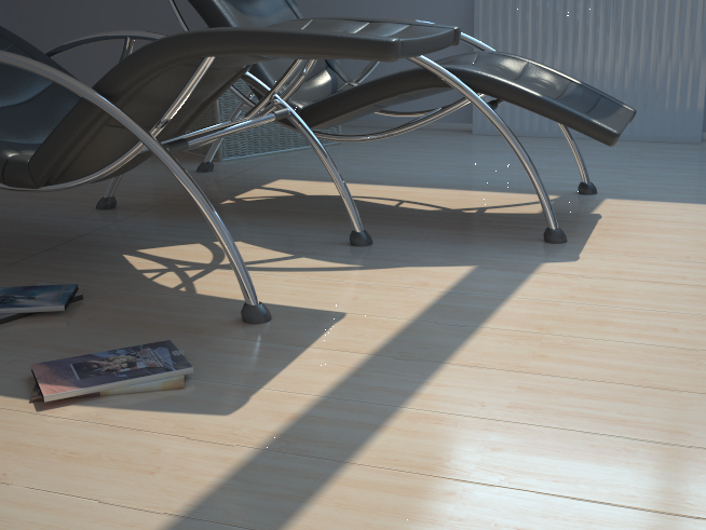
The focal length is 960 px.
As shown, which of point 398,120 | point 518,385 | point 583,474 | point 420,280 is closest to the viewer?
point 583,474

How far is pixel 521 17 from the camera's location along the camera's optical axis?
499 centimetres

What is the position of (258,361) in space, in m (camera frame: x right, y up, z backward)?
(-0.21, -0.22, -2.18)

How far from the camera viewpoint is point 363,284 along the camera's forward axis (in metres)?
2.71

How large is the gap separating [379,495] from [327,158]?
1.66 m

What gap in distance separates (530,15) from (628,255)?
2400mm

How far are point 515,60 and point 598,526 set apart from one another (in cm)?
242

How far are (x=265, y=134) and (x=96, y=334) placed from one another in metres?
2.51

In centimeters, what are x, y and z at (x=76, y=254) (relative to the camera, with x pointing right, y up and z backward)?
(-88, 3, -309)

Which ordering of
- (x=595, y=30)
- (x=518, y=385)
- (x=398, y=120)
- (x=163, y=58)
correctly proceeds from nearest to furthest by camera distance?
(x=518, y=385) < (x=163, y=58) < (x=595, y=30) < (x=398, y=120)

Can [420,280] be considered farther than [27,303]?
Yes

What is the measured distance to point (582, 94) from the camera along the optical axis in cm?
345

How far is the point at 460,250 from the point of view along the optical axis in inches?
119

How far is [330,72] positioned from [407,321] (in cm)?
175

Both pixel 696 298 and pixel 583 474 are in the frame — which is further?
pixel 696 298

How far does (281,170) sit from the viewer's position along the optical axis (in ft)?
14.4

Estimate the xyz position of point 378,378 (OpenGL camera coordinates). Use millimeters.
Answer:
(55, -246, -2067)

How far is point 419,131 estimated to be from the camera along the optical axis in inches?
213

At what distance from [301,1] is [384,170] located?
1668 millimetres

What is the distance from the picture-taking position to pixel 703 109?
15.7 feet

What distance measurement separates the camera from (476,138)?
5.12 metres

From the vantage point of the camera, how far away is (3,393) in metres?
2.04

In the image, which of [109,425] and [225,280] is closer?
[109,425]
